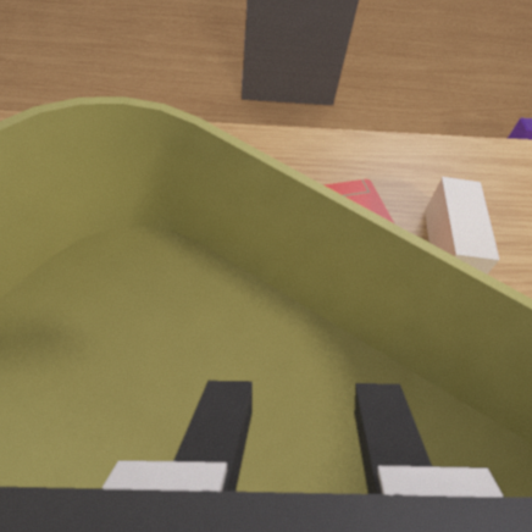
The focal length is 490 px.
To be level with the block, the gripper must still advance 13.5 cm.
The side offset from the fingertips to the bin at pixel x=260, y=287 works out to 2.4 cm to the left.
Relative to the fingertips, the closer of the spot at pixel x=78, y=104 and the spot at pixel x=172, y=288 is the spot at pixel x=172, y=288.
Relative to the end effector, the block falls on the right.
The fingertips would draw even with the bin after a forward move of 11.4 cm.
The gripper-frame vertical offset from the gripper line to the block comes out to 3.3 cm up.
